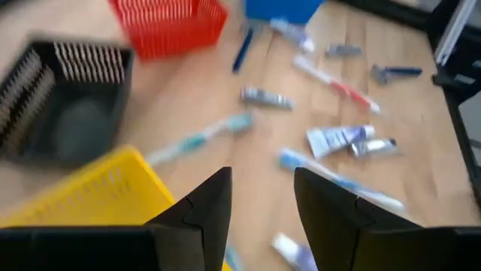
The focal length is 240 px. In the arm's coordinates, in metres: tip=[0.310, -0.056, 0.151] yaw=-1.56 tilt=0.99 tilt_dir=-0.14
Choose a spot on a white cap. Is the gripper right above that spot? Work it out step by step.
White cap: pixel (286, 247)
Where the gripper would land: (216, 251)
Error right in the picture ≈ 0.068 m
Error up in the picture ≈ 0.005 m
Picture right, in the arm's axes = (cos(yaw), sin(yaw)) = (cos(-1.56), sin(-1.56)) = (0.011, -1.000)
Picture up, in the arm's axes = (-sin(yaw), cos(yaw)) = (1.000, 0.011)
Move = error right × picture right + error up × picture up = 0.068 × (0.011, -1.000) + 0.005 × (1.000, 0.011) = (0.006, -0.068) m
New position = tip + move = (0.310, -0.056) + (0.006, -0.068) = (0.316, -0.124) m
Length of the move = √(0.006² + (-0.068)²) = 0.068 m
Lined up (within 0.02 m)? 0.068 ≥ 0.02, so no
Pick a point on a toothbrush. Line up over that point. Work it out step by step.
Toothbrush: pixel (293, 160)
Where the gripper would land: (216, 251)
Error right in the picture ≈ 0.082 m
Error up in the picture ≈ 0.101 m
Picture right, in the arm's axes = (cos(yaw), sin(yaw)) = (cos(-1.56), sin(-1.56)) = (0.011, -1.000)
Picture up, in the arm's axes = (-sin(yaw), cos(yaw)) = (1.000, 0.011)
Move = error right × picture right + error up × picture up = 0.082 × (0.011, -1.000) + 0.101 × (1.000, 0.011) = (0.102, -0.081) m
New position = tip + move = (0.310, -0.056) + (0.102, -0.081) = (0.412, -0.137) m
Length of the move = √(0.102² + (-0.081)²) = 0.130 m
Lined up before moving (within 0.02 m)? 0.130 ≥ 0.02, so no
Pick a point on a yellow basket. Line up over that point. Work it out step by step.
Yellow basket: pixel (116, 194)
Where the gripper would land: (216, 251)
Error right in the picture ≈ -0.102 m
Error up in the picture ≈ 0.042 m
Picture right, in the arm's axes = (cos(yaw), sin(yaw)) = (cos(-1.56), sin(-1.56)) = (0.011, -1.000)
Picture up, in the arm's axes = (-sin(yaw), cos(yaw)) = (1.000, 0.011)
Move = error right × picture right + error up × picture up = -0.102 × (0.011, -1.000) + 0.042 × (1.000, 0.011) = (0.041, 0.102) m
New position = tip + move = (0.310, -0.056) + (0.041, 0.102) = (0.351, 0.046) m
Length of the move = √(0.041² + 0.102²) = 0.110 m
Lined up before moving (within 0.02 m)? 0.110 ≥ 0.02, so no
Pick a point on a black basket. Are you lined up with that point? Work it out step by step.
Black basket: pixel (65, 85)
Where the gripper would land: (216, 251)
Error right in the picture ≈ -0.207 m
Error up in the picture ≈ 0.183 m
Picture right, in the arm's axes = (cos(yaw), sin(yaw)) = (cos(-1.56), sin(-1.56)) = (0.011, -1.000)
Picture up, in the arm's axes = (-sin(yaw), cos(yaw)) = (1.000, 0.011)
Move = error right × picture right + error up × picture up = -0.207 × (0.011, -1.000) + 0.183 × (1.000, 0.011) = (0.181, 0.209) m
New position = tip + move = (0.310, -0.056) + (0.181, 0.209) = (0.491, 0.153) m
Length of the move = √(0.181² + 0.209²) = 0.276 m
Lined up (within 0.02 m)? 0.276 ≥ 0.02, so no
